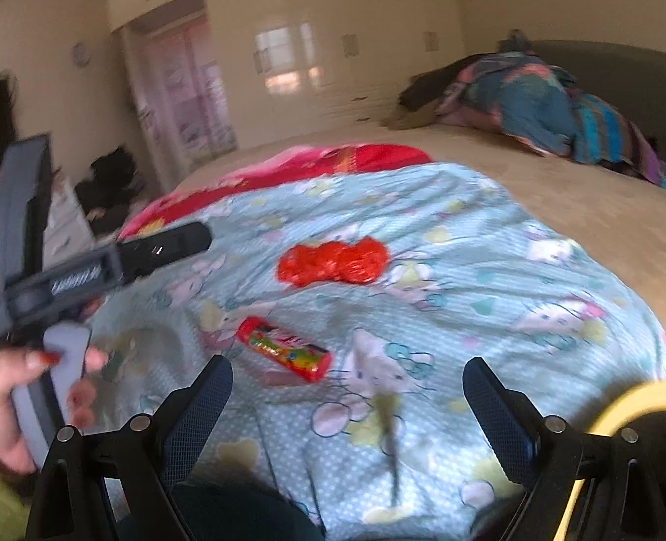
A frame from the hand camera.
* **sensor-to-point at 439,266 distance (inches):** 14
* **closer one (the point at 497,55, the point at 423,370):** point at 423,370
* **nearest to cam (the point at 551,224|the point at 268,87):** point at 551,224
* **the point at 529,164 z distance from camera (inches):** 29
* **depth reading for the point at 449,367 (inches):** 9
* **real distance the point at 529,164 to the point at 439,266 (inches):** 27
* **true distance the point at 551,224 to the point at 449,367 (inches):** 15
